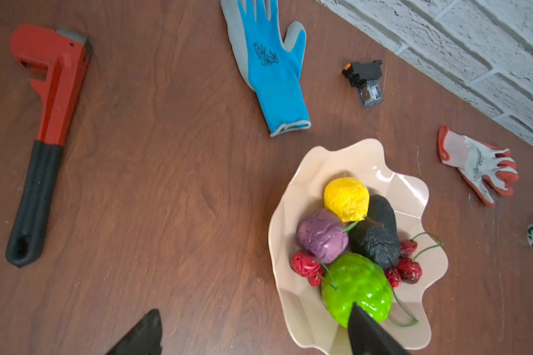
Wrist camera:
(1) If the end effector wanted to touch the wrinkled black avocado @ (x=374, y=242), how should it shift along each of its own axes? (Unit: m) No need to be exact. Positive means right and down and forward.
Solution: 0.15, 0.09, 0.16
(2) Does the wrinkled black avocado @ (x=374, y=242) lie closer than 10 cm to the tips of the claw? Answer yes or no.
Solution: no
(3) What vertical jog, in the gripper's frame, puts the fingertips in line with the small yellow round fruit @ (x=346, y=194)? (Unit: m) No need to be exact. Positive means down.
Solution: 0.04
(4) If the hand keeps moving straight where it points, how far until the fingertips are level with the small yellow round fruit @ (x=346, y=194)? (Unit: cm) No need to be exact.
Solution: 18
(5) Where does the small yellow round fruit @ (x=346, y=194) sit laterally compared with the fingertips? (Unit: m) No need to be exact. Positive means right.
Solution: 0.11
